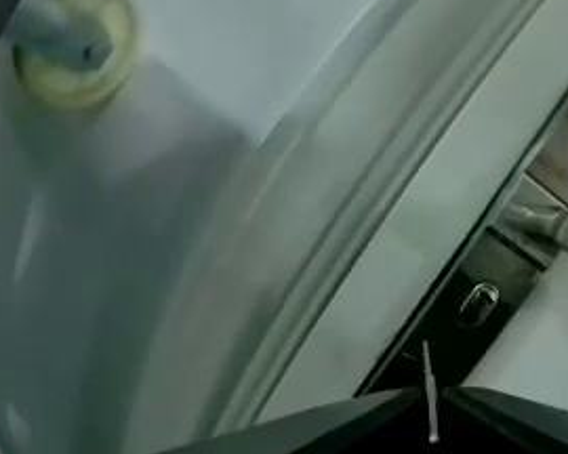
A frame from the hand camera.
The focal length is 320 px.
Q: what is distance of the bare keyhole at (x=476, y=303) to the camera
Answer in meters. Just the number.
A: 0.19
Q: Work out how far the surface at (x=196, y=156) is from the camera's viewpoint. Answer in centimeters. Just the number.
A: 29
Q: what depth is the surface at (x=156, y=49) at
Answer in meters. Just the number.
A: 0.30
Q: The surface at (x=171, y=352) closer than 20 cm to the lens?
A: no
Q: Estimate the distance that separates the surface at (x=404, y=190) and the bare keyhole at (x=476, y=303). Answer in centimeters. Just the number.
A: 10
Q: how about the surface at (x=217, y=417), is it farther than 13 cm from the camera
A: yes
